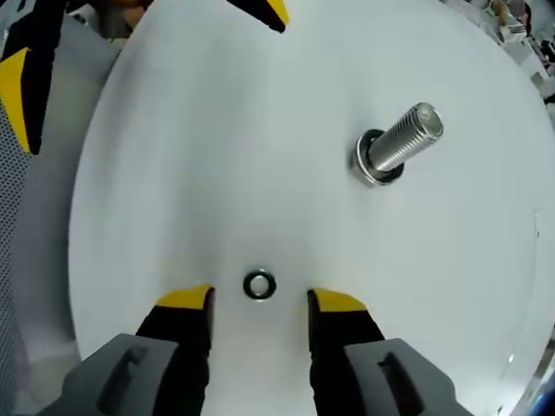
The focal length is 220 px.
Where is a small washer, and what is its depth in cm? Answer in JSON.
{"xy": [259, 283], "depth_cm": 12.5}
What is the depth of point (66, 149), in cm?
14.8
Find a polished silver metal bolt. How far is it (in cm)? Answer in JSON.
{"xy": [381, 152], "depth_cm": 10.6}
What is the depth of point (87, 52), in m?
0.141
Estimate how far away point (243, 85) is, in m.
0.152
